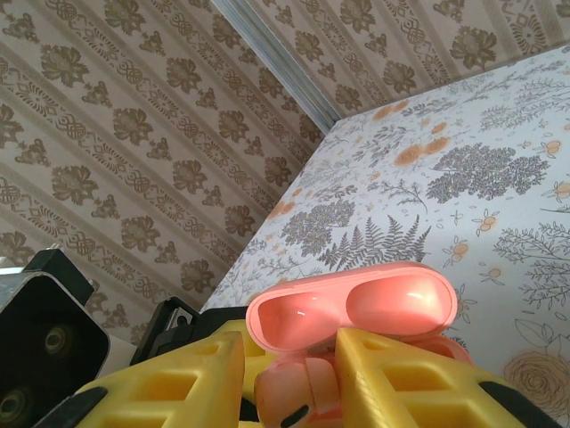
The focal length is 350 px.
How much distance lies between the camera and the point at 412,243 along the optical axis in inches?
14.49

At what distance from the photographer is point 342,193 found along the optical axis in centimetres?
54.1

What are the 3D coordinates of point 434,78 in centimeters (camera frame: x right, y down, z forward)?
(25.4, -23.3, 59.8)

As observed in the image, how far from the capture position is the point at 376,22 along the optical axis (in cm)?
57.7

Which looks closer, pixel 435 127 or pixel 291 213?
pixel 435 127

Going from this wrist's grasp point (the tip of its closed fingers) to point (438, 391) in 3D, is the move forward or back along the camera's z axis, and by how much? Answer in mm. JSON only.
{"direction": "back", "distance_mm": 33}

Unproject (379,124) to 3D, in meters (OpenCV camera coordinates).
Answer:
(0.164, -0.158, 0.616)

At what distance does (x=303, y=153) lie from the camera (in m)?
0.816

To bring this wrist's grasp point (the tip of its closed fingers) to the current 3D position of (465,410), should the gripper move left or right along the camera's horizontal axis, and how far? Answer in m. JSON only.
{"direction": "right", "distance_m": 0.029}

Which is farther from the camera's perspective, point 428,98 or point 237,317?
point 428,98

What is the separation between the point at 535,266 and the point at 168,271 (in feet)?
1.904

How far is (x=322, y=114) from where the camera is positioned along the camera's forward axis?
0.816 m

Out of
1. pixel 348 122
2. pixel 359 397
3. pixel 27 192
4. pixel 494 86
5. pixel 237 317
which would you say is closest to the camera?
pixel 359 397

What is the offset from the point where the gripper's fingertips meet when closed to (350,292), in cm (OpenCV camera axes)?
(1.6, -1.4, 0.4)

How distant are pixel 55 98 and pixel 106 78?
88 millimetres

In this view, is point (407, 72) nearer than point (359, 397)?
No

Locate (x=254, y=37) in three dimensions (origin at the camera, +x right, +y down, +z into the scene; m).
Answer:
(-0.070, -0.370, 0.729)

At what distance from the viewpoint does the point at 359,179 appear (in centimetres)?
53.6

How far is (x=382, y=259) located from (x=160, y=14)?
23.82 inches

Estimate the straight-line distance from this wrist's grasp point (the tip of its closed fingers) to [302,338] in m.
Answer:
0.012

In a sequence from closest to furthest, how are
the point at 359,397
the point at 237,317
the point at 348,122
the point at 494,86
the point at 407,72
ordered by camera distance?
the point at 359,397, the point at 237,317, the point at 494,86, the point at 407,72, the point at 348,122

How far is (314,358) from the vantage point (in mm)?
94

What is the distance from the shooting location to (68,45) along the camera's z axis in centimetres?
57.2

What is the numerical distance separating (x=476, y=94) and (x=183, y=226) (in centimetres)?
53.8

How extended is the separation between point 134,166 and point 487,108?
56.7 cm

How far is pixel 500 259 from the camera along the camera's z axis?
287 mm

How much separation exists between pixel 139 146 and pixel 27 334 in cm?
59.7
